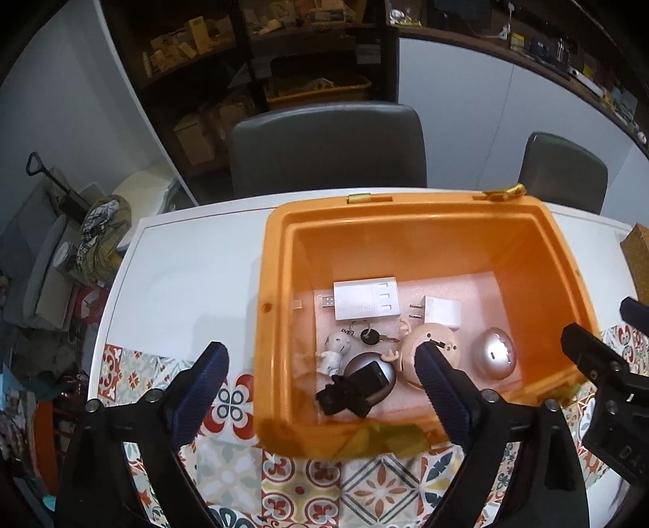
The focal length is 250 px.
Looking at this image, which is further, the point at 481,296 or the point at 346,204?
the point at 481,296

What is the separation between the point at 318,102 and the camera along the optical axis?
69.5cm

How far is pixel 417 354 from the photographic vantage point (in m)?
0.11

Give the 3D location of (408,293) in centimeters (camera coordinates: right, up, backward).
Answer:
(10.9, -2.1, -29.9)

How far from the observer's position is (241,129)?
0.39 meters

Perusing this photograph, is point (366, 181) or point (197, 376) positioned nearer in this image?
point (197, 376)

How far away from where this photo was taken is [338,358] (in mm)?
253

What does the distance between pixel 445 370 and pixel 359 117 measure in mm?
439

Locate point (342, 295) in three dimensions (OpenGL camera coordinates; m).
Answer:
(0.024, -0.023, -0.289)

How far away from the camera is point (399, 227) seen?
0.712 feet

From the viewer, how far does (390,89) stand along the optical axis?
56.1 cm

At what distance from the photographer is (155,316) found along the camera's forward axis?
0.34m

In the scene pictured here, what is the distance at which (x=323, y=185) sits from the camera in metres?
0.47

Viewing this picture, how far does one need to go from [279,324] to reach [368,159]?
0.39m

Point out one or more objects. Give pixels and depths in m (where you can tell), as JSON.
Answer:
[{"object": "small white figurine", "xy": [337, 349], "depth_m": 0.254}, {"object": "white battery charger", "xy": [365, 299], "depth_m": 0.284}, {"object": "patterned tablecloth", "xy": [377, 487], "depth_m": 0.200}, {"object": "round beige gadget", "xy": [411, 359]}, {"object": "silver egg-shaped gadget", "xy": [495, 353], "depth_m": 0.217}, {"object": "white table", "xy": [183, 276], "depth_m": 0.370}]

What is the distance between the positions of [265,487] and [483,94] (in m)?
1.04

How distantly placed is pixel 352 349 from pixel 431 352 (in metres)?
0.18

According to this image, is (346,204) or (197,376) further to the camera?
(346,204)
